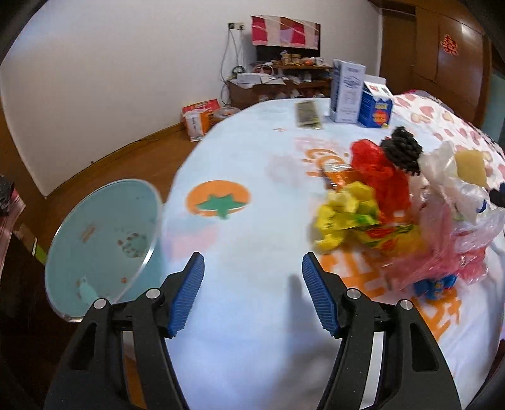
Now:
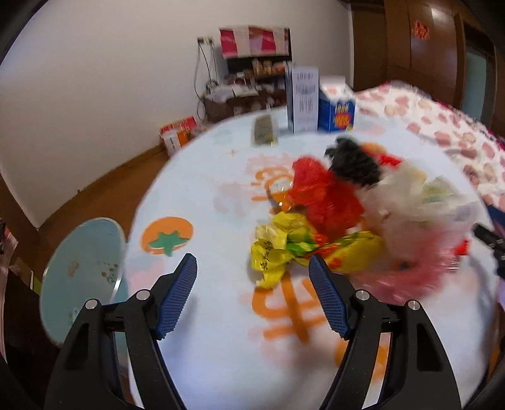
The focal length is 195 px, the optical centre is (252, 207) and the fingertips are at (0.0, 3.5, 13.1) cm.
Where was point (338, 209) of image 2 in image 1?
[395, 192]
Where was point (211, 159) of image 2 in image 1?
[258, 132]
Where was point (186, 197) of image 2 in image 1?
[237, 164]
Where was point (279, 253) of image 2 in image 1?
[345, 219]
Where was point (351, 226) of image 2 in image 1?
[404, 210]
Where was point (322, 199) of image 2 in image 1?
[382, 179]
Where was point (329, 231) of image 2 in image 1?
[387, 210]
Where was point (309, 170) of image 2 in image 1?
[371, 150]
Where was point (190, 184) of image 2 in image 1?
[240, 153]
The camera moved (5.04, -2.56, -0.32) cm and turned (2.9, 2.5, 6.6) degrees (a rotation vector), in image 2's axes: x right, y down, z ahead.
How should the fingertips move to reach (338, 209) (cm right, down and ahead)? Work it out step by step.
In image 1: (395, 192)
Lens distortion: too large to triangulate
Estimated depth: about 15.6 cm
Right of the camera: about 7.4 cm
Down from the camera: about 0.2 cm
From the fingertips = (right, down, depth) - fingertips = (7.4, 0.2, 15.6) - (0.0, 3.5, 13.1) = (7.4, -3.3, 2.5) cm
Between the fingers? no
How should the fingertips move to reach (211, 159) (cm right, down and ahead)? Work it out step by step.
In image 1: (258, 132)
Lens distortion: small
Without the rotation = (258, 132) rotated by (-2.9, -2.5, -6.6) degrees = (242, 143)
Disparity in x = 242 - 211 = 31 px
Pixels from centre = 242 - 252 = -10 px
Depth = (focal length * move right - pixels from centre * move ahead) / disparity = (195 * 5.04 - (-10) * (-0.32)) / 31 = (982.8 - 3.2) / 31 = 979.6 / 31 = 31.6 cm
Right of the camera: about -7.0 cm
Down from the camera: about -8.1 cm
From the fingertips = (right, down, depth) - fingertips = (-7.0, -8.1, 31.6) - (0.0, 3.5, 13.1) = (-7.0, -11.6, 18.5) cm
Between the fingers? no
